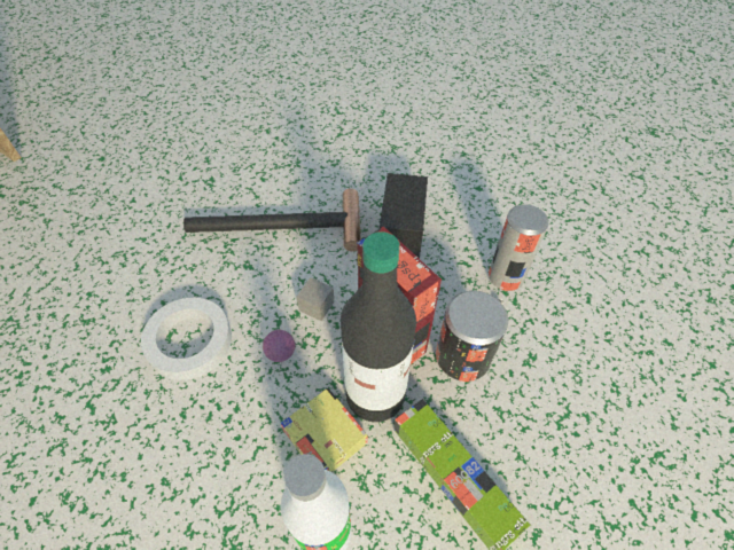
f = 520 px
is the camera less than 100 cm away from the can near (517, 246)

Yes

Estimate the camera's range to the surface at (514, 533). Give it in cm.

Roughly 53.3 cm

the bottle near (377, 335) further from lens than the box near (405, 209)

No

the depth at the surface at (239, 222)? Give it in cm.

Roughly 80.3 cm

